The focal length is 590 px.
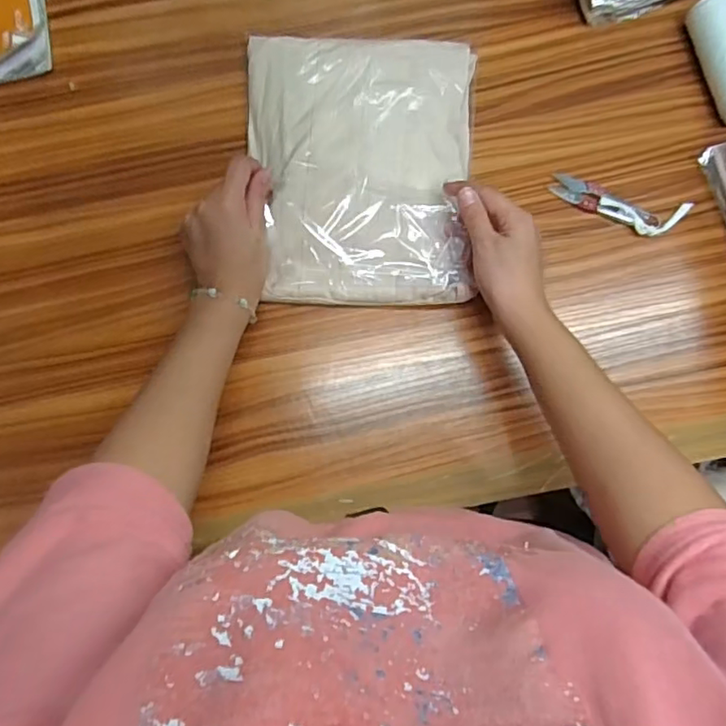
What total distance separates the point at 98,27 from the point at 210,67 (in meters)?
0.117

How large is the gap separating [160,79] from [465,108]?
0.300 metres

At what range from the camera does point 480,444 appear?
52.5 centimetres

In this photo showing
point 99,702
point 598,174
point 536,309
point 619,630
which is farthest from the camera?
point 598,174

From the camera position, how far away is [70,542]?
31.1cm

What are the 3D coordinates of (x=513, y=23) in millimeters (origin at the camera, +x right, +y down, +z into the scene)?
(148, -335, 580)

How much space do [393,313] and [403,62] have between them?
22.7cm

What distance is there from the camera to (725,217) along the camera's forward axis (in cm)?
53.8

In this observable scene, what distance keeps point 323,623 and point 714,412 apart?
1.458ft

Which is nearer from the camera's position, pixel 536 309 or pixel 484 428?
pixel 536 309

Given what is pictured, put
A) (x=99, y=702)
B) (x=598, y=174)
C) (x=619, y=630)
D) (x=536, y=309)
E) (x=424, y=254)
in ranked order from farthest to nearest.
(x=598, y=174)
(x=424, y=254)
(x=536, y=309)
(x=619, y=630)
(x=99, y=702)

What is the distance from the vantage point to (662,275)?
54.1 cm

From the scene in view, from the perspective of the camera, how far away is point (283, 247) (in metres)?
0.515

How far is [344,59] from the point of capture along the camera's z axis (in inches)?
20.78

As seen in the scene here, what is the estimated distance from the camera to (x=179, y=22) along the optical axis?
57.4cm

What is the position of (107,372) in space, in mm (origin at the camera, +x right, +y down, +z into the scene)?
(-240, 9, 547)

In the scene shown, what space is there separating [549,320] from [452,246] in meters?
0.114

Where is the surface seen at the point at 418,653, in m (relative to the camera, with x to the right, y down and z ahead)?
(0.022, 0.115, 0.234)

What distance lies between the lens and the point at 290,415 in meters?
0.527

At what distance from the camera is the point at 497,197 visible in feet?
1.543

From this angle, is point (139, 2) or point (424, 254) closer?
point (424, 254)

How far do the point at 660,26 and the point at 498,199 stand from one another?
0.917 feet

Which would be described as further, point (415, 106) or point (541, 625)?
point (415, 106)
